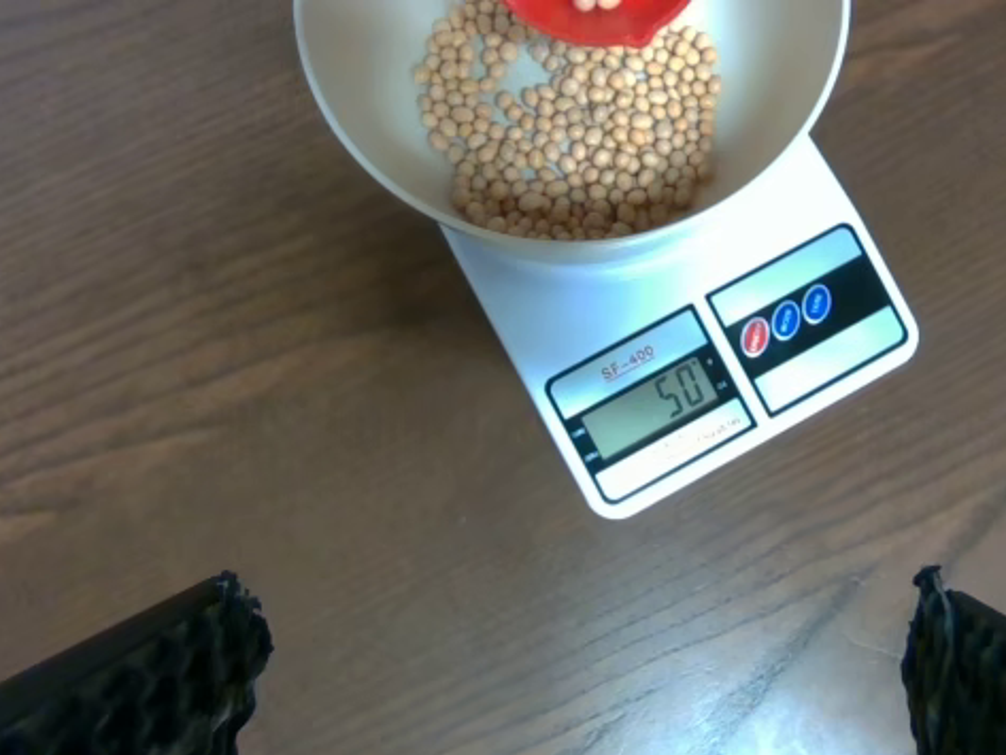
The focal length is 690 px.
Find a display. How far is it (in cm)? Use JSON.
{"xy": [677, 394], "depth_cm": 27.2}
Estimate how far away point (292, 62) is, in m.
0.314
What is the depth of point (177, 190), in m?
0.304
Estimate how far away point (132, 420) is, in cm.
28.8
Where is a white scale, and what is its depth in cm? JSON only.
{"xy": [685, 349], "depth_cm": 27.3}
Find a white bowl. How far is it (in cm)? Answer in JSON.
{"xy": [360, 35], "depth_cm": 22.3}
